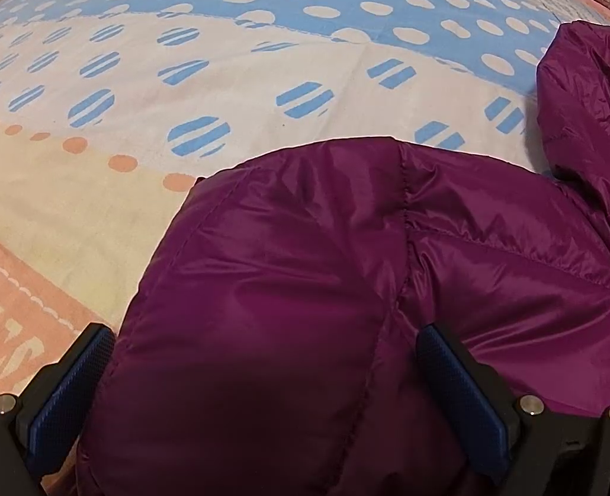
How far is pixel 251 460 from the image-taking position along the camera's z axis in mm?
71

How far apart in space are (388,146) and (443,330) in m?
0.071

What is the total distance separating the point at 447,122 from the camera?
0.179 m

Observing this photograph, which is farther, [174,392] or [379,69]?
[379,69]

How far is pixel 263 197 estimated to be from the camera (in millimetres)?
106

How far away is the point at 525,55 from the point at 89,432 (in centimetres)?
38.7

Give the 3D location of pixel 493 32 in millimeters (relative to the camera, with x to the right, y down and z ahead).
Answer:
(189, -201, 274)

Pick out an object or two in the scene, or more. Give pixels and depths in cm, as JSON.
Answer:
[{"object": "bed", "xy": [83, 143], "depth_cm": 15.6}, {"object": "purple hooded puffer jacket", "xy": [468, 262], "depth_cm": 11.2}]

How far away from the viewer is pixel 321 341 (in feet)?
0.292

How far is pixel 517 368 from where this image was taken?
0.316 feet

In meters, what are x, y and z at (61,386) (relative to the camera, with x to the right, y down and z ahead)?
(-0.056, 0.034, 0.068)

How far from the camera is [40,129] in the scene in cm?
16.2

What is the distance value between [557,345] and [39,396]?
0.148 meters

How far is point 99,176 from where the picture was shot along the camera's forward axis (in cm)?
14.5

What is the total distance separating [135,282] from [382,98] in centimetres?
15.4

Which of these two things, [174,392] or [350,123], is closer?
[174,392]

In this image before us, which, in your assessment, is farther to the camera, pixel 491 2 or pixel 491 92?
pixel 491 2

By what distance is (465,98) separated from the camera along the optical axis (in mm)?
195
